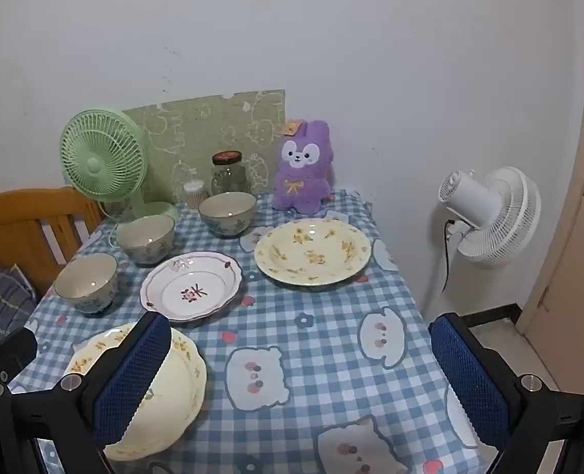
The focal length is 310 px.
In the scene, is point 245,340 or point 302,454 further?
point 245,340

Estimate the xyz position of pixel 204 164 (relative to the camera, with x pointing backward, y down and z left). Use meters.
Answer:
(-0.784, -0.187, 0.229)

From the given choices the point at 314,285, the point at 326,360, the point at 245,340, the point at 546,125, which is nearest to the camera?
the point at 326,360

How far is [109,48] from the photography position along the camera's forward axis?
1.937 ft

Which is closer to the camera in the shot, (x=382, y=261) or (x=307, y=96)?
(x=382, y=261)

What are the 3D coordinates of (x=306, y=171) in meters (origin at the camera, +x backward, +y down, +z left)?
(-0.695, -0.146, -0.031)

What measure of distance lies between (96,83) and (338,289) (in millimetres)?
775

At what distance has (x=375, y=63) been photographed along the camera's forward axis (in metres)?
0.670

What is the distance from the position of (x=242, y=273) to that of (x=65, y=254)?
2.460 ft

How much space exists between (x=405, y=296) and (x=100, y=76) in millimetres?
863

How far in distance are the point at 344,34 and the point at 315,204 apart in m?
0.424

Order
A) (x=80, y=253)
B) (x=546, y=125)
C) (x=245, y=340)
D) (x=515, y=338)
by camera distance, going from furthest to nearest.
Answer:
(x=515, y=338)
(x=546, y=125)
(x=80, y=253)
(x=245, y=340)

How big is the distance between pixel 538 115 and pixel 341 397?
103.4 cm

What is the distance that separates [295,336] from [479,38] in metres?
0.878

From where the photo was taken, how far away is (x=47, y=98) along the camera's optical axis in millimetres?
624

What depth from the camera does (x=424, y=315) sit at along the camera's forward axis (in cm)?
115.0

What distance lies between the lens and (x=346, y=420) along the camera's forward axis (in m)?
0.310

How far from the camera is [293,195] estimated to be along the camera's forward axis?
0.714 metres

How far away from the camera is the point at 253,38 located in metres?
0.627

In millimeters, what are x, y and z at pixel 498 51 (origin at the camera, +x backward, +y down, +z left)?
(-637, -529, -589)

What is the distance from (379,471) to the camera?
0.250m

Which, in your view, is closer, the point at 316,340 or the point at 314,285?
the point at 316,340

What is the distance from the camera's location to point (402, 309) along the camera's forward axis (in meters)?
0.451
